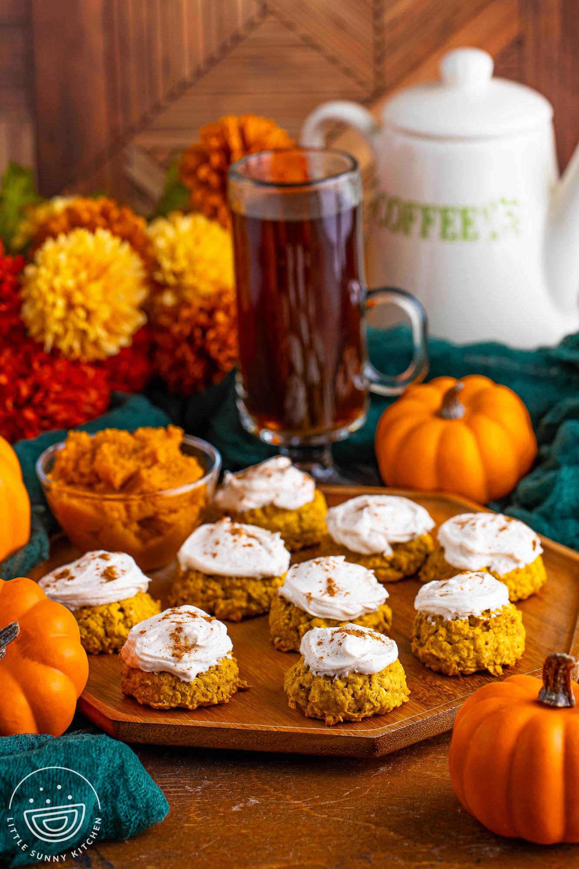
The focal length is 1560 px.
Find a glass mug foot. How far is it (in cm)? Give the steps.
Pixel: (329, 467)
Opposite edges: (280, 450), (381, 484)
Size in pixels = √((381 - 280)² + (484 - 450)²) = 107 px
Real size ≈ 5.3 cm
Distance from the camera = focal length × real size / size in pixels = 1560 × 5.3 / 107 = 77.3 cm
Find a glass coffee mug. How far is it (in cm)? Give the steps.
Pixel: (306, 304)
Opposite edges: (293, 150), (327, 481)
Size in pixels = √((327 - 293)² + (481 - 150)²) = 333 px
Real size ≈ 15.6 cm
Distance from the camera = focal length × real size / size in pixels = 1560 × 15.6 / 333 = 73.1 cm
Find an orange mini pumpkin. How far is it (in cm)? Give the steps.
Pixel: (456, 439)
Opposite edges: (375, 440), (534, 439)
Size in pixels = √((534 - 375)² + (440 - 439)²) = 159 px
Real size ≈ 7.6 cm
Distance from the camera = focal length × real size / size in pixels = 1560 × 7.6 / 159 = 74.6 cm
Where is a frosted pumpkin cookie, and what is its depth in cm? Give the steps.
Pixel: (180, 661)
Opposite edges: (123, 659), (236, 662)
Size in pixels = √((236 - 123)² + (662 - 659)²) = 113 px
Real size ≈ 4.3 cm
Distance from the camera = focal length × real size / size in pixels = 1560 × 4.3 / 113 = 59.4 cm
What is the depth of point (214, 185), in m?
0.812
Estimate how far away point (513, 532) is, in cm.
65.1
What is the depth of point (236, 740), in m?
0.580
